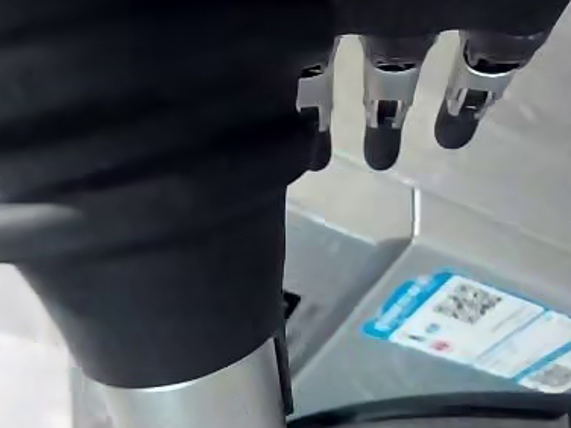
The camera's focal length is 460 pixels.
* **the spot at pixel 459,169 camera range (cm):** 22.5
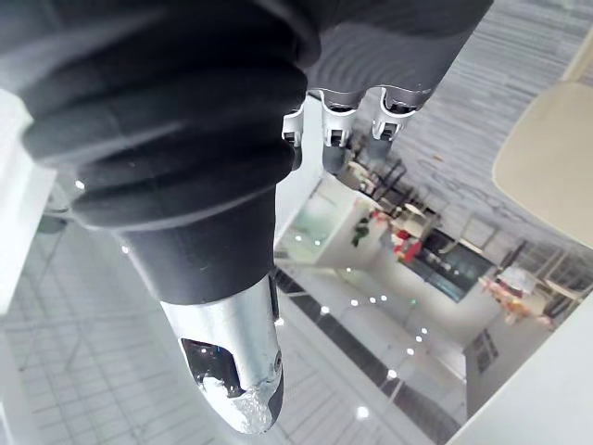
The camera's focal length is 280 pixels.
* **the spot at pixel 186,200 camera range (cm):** 6.4
